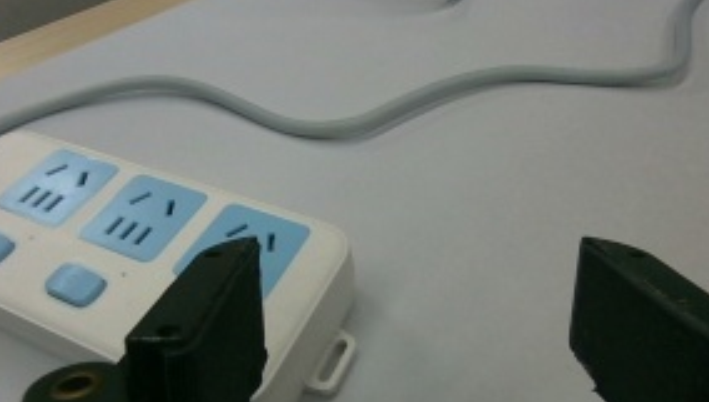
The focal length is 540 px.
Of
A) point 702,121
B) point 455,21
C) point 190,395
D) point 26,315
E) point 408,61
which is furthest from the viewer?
point 455,21

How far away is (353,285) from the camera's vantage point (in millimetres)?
185

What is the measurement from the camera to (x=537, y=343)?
0.182 m

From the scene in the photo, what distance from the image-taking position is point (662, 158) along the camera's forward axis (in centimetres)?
24.4

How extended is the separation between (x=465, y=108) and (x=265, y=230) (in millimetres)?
142

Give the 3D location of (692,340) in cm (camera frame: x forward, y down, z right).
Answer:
(6.8, 1.8, 4.5)

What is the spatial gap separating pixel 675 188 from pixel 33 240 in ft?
0.833

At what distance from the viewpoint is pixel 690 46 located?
30.4 cm

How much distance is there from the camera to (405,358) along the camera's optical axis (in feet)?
0.594

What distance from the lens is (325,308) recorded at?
0.552ft

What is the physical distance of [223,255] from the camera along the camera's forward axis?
94 millimetres

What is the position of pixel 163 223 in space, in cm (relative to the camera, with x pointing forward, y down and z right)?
(18.8, 0.8, -6.5)

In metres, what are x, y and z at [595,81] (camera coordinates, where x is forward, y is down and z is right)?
(0.286, -0.063, 0.127)

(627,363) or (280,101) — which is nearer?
(627,363)

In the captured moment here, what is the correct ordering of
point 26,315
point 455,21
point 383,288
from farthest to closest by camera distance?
point 455,21 → point 383,288 → point 26,315

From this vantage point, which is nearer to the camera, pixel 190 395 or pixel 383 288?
pixel 190 395

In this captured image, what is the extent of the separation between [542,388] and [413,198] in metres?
0.097

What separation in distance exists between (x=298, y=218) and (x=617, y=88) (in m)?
0.197

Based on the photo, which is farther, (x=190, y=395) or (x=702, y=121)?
(x=702, y=121)

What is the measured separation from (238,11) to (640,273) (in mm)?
342

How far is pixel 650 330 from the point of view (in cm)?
7.7

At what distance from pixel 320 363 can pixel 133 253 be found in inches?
2.80

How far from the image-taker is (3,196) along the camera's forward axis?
0.674 feet
